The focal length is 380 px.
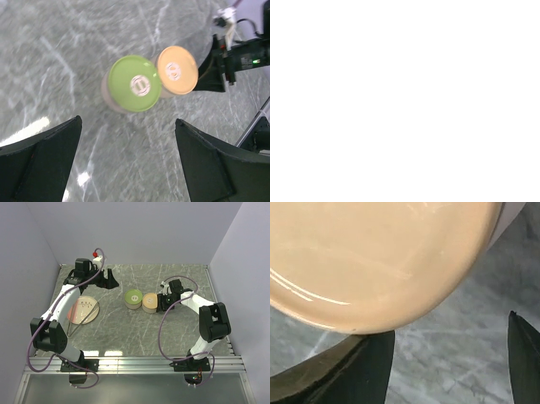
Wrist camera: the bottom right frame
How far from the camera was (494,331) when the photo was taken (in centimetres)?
18.5

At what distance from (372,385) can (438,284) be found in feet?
0.141

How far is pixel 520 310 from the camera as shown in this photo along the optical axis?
17.2 cm

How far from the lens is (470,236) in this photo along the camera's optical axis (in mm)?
85

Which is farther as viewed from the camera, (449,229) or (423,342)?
(423,342)

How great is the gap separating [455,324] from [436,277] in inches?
4.04

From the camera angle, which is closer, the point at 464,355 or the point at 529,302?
the point at 529,302

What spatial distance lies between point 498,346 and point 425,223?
11.3cm

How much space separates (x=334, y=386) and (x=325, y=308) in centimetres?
3.9

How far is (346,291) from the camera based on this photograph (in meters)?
0.114

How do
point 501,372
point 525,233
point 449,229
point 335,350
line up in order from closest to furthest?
1. point 449,229
2. point 335,350
3. point 525,233
4. point 501,372

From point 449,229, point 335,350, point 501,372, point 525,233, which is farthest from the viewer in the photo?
point 501,372

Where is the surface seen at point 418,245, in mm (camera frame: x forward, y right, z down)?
(95, 3, -15)

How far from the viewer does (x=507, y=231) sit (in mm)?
157

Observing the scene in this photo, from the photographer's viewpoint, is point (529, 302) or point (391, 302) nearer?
point (391, 302)

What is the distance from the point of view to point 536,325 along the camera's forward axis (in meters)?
0.171

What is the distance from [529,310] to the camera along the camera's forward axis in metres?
0.169

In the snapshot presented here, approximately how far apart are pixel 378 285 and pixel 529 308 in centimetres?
8.9

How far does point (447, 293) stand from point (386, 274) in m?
0.018

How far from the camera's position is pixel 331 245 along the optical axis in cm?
11.1

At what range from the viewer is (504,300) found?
17.3cm

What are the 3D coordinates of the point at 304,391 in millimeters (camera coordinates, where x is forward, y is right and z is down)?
(80, -20, 18)

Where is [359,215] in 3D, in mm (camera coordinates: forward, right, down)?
(102, -12, -23)
